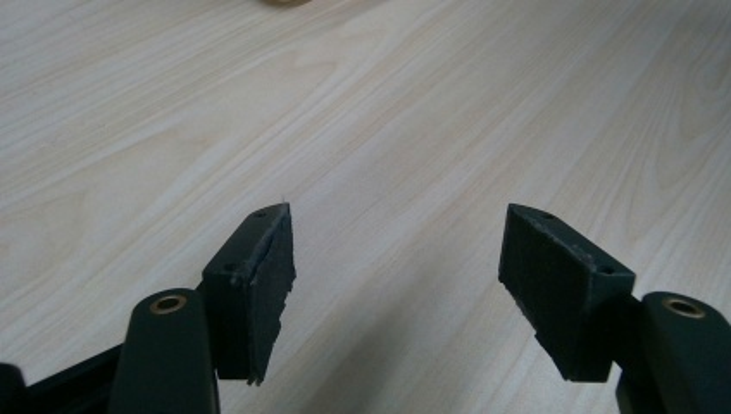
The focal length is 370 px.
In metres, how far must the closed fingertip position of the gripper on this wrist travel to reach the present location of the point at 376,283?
0.040

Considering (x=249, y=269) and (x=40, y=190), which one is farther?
(x=40, y=190)

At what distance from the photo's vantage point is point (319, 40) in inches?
8.35

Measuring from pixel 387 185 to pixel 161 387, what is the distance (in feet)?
0.419

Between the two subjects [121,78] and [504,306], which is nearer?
[504,306]

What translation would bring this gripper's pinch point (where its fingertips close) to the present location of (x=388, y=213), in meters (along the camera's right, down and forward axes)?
(0.000, -0.004, 0.048)

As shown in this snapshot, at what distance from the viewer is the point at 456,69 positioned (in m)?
0.209

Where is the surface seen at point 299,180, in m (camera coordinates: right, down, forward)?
(-0.028, -0.011, 0.165)

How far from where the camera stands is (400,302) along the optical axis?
142mm

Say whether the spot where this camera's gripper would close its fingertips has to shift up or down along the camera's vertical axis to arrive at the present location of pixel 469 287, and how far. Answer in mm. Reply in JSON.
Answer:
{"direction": "down", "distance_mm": 25}

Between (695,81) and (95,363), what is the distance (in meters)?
0.310

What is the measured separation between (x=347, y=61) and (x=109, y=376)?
183 millimetres

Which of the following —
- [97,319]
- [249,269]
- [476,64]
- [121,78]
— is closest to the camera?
[249,269]

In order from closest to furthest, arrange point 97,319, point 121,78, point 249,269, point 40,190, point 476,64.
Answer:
point 249,269 → point 97,319 → point 40,190 → point 121,78 → point 476,64

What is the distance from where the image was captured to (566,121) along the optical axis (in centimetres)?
19.7

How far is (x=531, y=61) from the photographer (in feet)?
0.719

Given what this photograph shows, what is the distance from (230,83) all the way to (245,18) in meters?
0.054

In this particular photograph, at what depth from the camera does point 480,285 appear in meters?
0.148

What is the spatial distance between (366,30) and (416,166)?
0.100 m

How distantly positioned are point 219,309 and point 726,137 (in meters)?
0.266

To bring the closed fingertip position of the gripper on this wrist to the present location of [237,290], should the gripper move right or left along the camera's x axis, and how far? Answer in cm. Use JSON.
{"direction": "left", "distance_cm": 3.4}

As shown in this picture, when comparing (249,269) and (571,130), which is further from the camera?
(571,130)

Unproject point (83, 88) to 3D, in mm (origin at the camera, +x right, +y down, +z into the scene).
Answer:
(-137, -57, 180)

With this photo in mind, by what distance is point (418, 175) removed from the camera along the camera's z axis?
0.563ft

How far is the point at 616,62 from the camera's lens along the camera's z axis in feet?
0.740

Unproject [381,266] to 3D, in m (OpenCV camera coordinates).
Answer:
(0.007, 0.024, 0.148)

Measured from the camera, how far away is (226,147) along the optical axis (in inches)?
6.70
